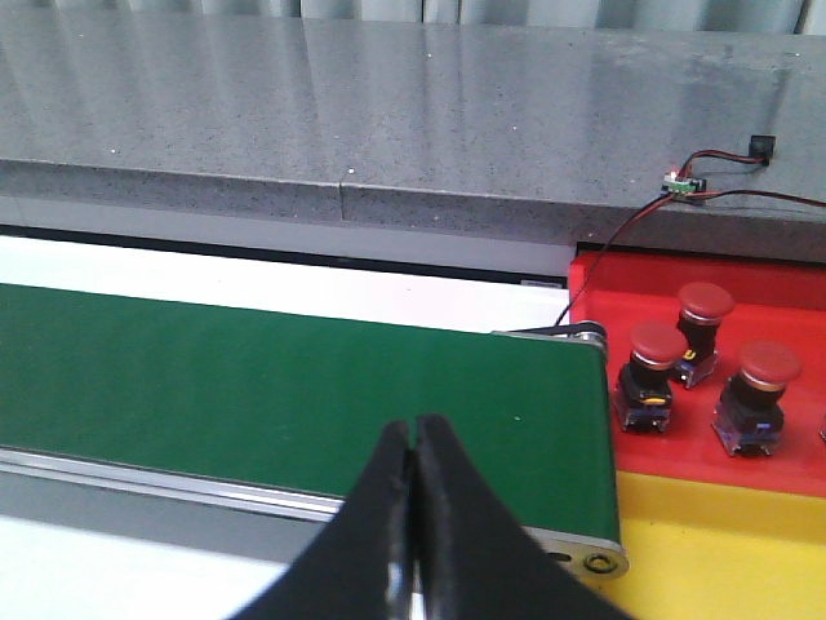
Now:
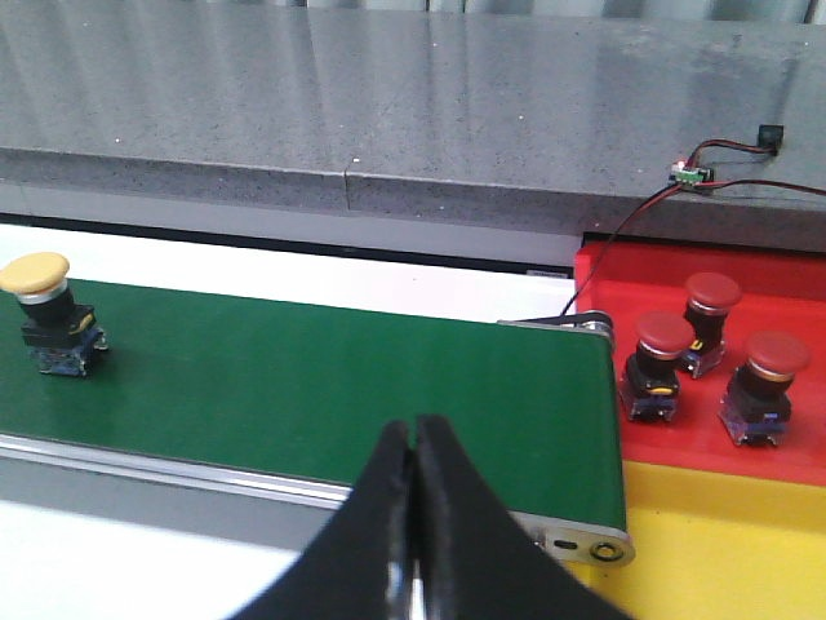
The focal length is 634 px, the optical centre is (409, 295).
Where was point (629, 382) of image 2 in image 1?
[622, 393]
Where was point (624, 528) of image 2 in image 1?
[617, 540]
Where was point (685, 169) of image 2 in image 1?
[678, 180]
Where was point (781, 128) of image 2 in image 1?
[772, 138]
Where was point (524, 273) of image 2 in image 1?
[518, 283]
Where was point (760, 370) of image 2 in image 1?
[753, 380]
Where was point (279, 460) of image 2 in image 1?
[273, 472]
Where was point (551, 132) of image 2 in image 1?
[545, 143]
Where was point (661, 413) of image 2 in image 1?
[654, 424]
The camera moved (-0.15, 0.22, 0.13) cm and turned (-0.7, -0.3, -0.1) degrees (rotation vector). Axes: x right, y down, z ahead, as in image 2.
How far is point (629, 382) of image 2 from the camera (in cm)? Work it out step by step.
In image 1: (622, 393)
Lens distortion: small
With the camera's turn undone = (622, 393) rotated by (0.7, 0.3, 0.1) degrees = (625, 386)
Shift in x = 625 − 629 = -4 px, too small to triangulate
Depth by eye ≈ 45.5 cm
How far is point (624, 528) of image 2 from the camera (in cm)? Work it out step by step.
In image 1: (617, 540)
Lens distortion: small
With the camera's turn undone = (617, 540) rotated by (0.7, 0.3, 0.1) degrees = (619, 532)
Shift in x = 619 − 624 = -5 px, too small to triangulate
Depth by eye ≈ 31.7 cm
